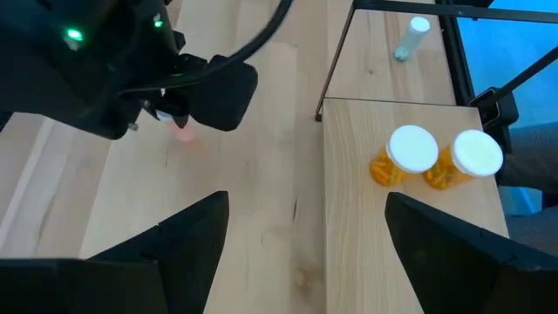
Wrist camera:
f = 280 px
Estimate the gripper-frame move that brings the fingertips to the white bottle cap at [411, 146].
10.8 cm to the right; 2.1 cm down; 14.8 cm forward.

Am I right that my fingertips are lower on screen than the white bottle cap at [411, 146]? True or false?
True.

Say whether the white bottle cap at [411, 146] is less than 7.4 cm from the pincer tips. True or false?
False.

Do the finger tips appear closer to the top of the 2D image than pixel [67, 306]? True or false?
True.

